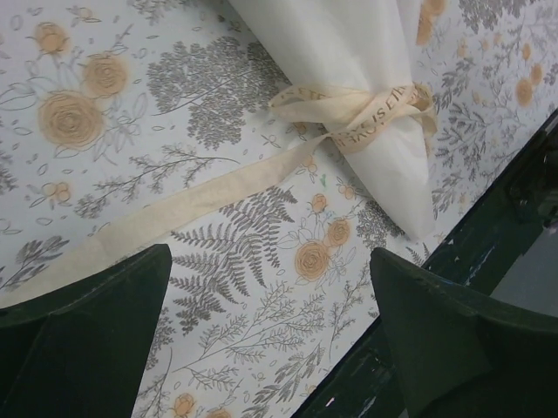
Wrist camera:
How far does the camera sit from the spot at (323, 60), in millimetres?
That's 253mm.
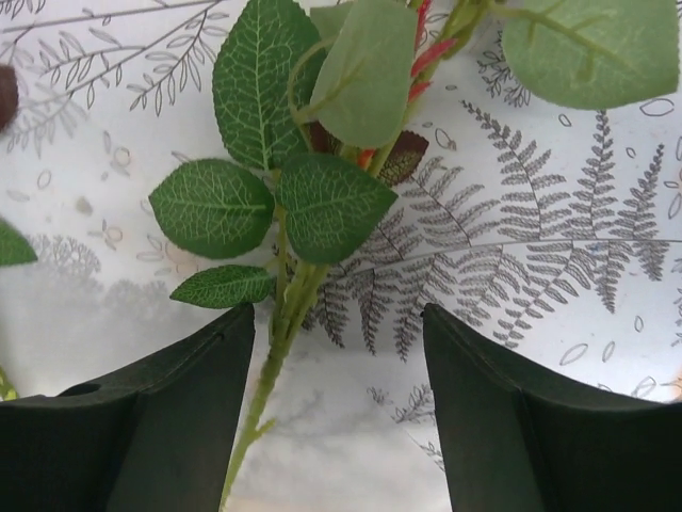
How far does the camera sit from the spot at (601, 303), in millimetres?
That's 156mm.
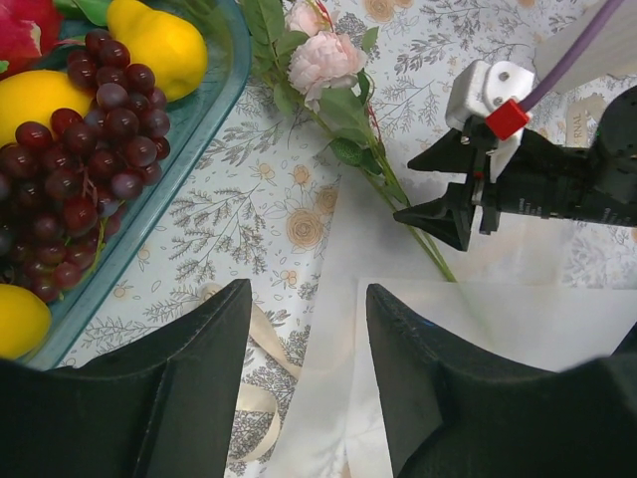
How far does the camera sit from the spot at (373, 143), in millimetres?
That's 389mm.
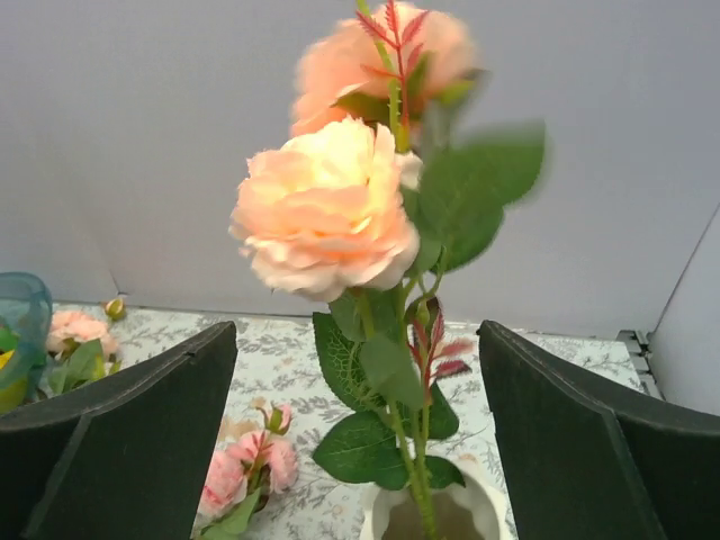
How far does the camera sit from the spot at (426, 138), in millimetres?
That's 163mm.
